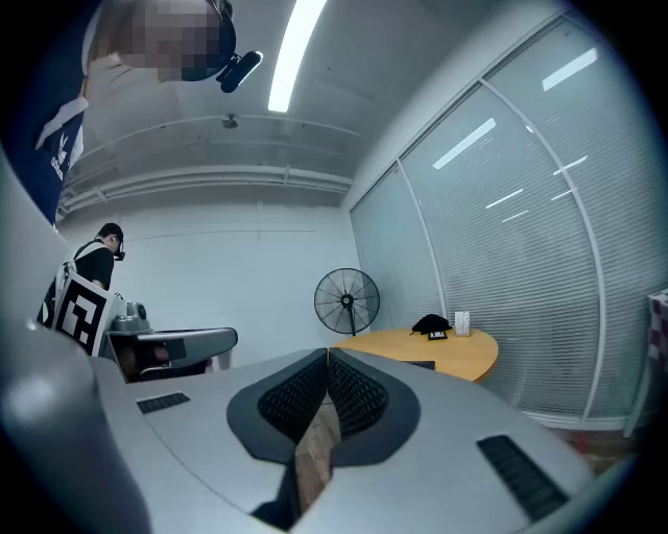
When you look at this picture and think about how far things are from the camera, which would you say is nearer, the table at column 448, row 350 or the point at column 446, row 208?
table at column 448, row 350
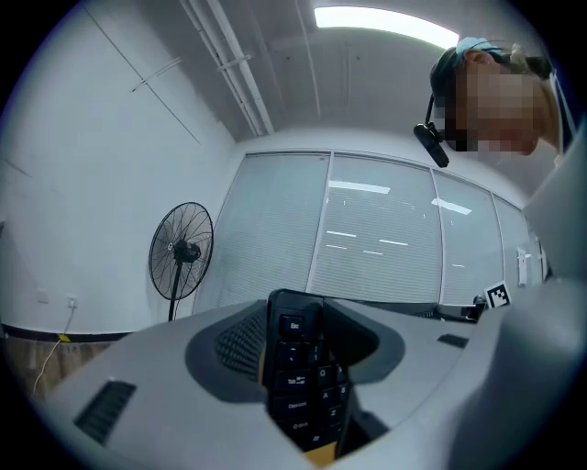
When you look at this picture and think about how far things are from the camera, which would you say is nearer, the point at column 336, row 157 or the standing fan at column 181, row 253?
standing fan at column 181, row 253
